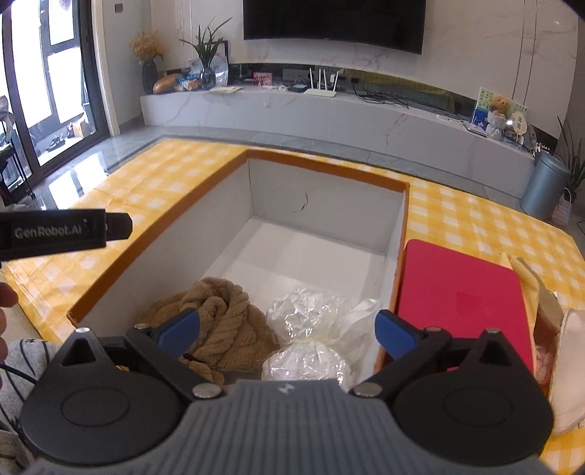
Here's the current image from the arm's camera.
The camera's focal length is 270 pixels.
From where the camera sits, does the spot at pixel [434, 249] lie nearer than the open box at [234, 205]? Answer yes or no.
yes
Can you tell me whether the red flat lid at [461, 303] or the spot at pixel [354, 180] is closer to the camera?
red flat lid at [461, 303]
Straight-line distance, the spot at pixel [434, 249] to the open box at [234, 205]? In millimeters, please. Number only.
248
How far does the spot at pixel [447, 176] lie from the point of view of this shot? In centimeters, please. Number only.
141.5
